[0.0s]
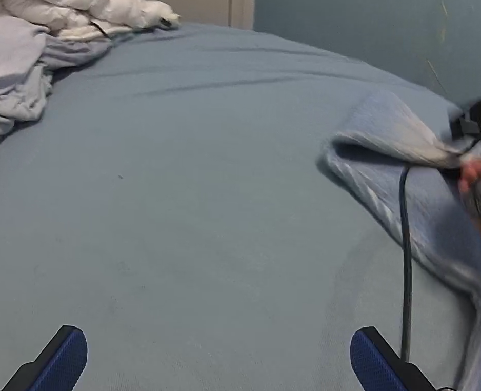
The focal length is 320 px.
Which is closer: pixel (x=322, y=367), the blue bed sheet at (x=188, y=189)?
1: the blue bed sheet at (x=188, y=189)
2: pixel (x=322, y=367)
2: pixel (x=322, y=367)
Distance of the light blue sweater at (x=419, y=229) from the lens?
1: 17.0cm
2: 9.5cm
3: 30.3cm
3: 30.3cm
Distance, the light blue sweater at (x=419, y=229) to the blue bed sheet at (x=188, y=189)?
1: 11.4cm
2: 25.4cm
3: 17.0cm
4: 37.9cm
2: 25.4cm
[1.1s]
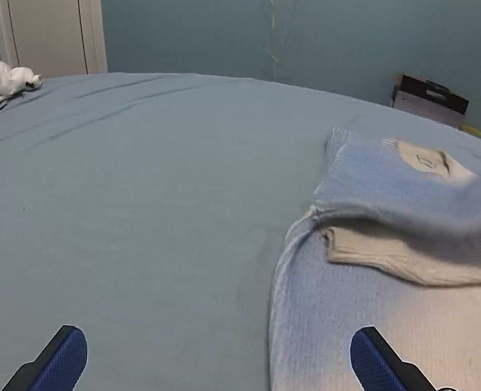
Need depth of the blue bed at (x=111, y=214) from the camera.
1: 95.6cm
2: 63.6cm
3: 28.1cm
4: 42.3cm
4: 42.3cm
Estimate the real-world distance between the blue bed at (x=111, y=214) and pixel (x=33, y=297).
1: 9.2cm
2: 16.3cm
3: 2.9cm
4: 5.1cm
2: 16.3cm
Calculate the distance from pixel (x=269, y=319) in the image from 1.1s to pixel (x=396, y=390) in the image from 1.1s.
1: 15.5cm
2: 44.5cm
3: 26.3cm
3: 26.3cm
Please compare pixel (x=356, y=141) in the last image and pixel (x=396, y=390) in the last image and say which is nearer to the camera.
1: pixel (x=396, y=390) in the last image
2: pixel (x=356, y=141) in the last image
1: pixel (x=396, y=390) in the last image
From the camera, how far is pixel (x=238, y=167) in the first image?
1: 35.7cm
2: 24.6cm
1: 35.7cm
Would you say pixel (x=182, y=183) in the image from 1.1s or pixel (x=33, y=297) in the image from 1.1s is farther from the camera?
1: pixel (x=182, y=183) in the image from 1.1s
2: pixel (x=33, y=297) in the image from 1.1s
1: pixel (x=182, y=183) in the image from 1.1s
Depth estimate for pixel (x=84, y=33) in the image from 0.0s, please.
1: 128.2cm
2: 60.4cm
2: 60.4cm
